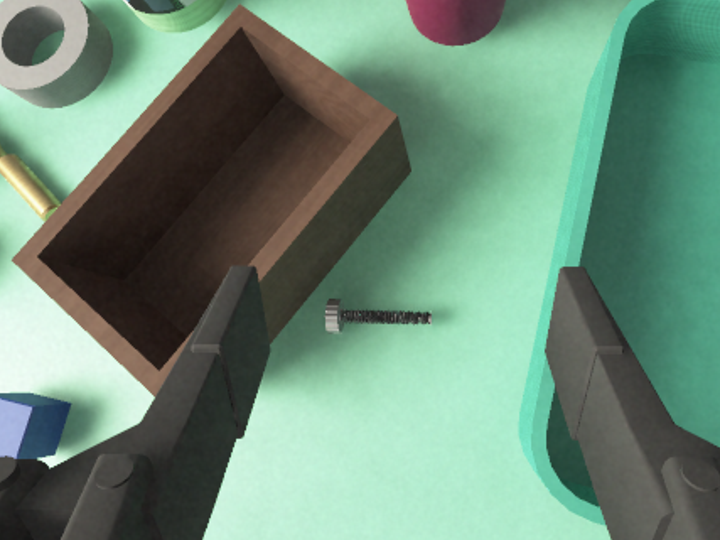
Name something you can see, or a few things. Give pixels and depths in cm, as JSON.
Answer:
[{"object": "bolt", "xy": [370, 316], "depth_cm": 22.8}, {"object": "bin", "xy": [218, 196], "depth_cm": 25.8}, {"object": "cube", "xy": [21, 426], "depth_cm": 23.3}]

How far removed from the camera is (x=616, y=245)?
22.1cm

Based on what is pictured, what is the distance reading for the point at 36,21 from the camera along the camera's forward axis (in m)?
0.28

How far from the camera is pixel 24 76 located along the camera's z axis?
0.883 ft

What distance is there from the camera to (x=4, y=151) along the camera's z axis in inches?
11.02

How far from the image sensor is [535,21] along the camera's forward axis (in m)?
0.25

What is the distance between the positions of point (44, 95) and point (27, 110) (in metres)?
0.02

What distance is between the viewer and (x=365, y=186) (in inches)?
8.34

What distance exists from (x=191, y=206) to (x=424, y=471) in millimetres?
156

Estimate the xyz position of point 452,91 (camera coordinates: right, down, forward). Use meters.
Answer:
(0.043, -0.082, 0.249)

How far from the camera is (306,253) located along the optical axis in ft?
0.68

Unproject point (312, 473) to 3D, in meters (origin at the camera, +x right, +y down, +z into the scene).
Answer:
(-0.019, 0.084, 0.230)

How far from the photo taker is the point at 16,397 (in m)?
0.24
